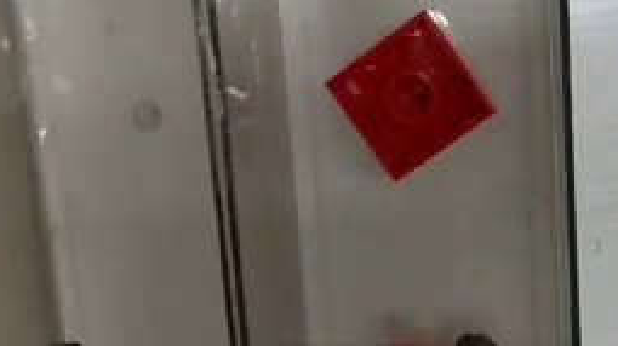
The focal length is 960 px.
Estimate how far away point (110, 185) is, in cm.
29.0
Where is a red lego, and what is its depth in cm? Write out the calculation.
Pixel: (413, 97)
Endpoints: (378, 44), (449, 145)
Size in the image = sqrt((449 - 378)^2 + (145 - 44)^2) = 123 px
Actual size ≈ 3.1 cm
Distance = focal length * actual size / size in the image = 960 * 3.1 / 123 = 24.2 cm
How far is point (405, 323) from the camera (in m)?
0.279
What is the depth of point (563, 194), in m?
0.262
